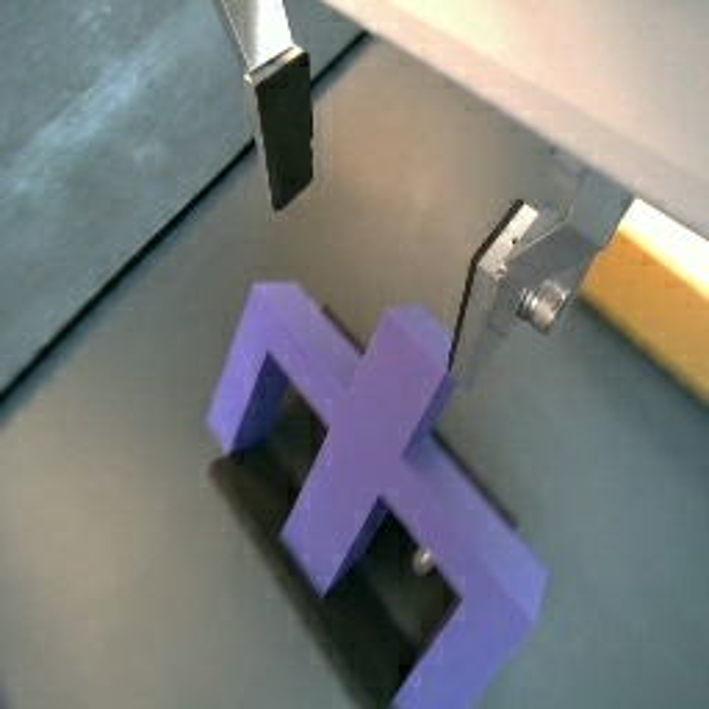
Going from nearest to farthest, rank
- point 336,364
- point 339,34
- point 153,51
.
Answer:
point 336,364, point 153,51, point 339,34

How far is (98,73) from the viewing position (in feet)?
0.935

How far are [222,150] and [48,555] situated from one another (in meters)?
0.228

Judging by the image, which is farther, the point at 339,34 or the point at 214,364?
the point at 339,34

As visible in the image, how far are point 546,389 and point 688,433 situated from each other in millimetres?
73

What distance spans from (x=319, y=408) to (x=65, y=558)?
0.176 meters

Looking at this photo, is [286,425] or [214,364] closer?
[286,425]

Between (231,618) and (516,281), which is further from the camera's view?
(231,618)

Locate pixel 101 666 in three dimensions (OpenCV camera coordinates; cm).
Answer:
(-13.0, 12.4, 22.6)

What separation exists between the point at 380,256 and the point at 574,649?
198mm

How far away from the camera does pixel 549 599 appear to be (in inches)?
8.40

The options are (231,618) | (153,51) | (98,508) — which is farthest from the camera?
(153,51)

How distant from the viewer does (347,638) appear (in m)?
0.190

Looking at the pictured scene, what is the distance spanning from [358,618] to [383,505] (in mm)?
43

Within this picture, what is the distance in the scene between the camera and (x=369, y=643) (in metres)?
0.194

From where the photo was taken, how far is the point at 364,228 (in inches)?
11.81

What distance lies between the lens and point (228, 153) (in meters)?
0.322

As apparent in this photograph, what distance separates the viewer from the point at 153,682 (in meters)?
0.221

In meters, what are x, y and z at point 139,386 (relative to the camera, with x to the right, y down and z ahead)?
(-0.134, 0.016, 0.279)

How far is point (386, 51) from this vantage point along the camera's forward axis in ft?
1.166

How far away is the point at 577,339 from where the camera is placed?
0.256 m

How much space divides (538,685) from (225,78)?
344 millimetres

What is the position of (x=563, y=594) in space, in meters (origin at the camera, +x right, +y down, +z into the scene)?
(0.108, 0.090, 0.213)
